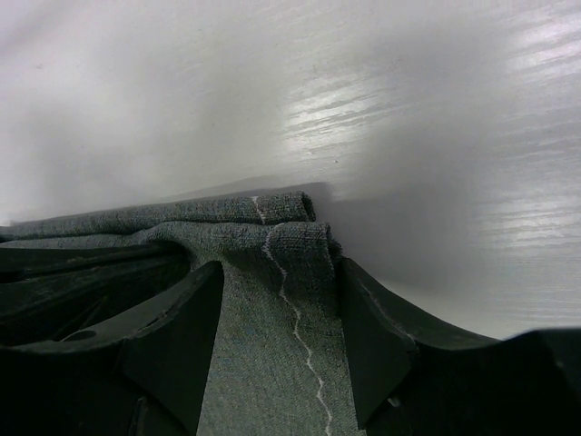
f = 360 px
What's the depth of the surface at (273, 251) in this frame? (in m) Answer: 0.141 m
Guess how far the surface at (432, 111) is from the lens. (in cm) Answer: 11.8 cm
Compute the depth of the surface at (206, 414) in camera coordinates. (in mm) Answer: 212 mm
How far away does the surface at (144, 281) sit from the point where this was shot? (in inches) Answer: 6.2 in
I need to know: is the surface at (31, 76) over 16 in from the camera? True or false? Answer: false
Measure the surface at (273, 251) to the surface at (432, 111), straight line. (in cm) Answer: 7.6 cm
